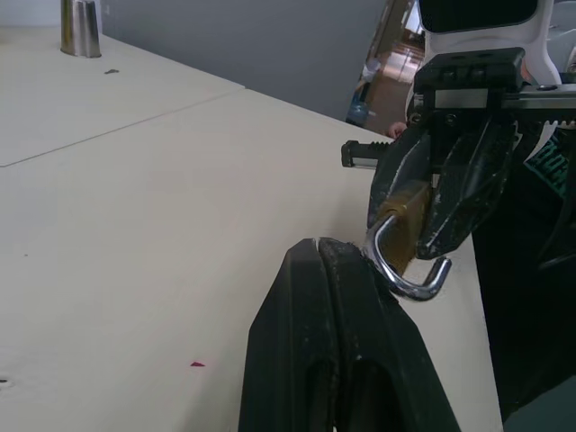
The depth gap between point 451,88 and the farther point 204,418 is 22 mm.
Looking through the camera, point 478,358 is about 228 mm away.
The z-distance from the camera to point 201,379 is 166 mm.
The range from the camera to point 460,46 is 136 mm.
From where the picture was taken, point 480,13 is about 126 mm away.
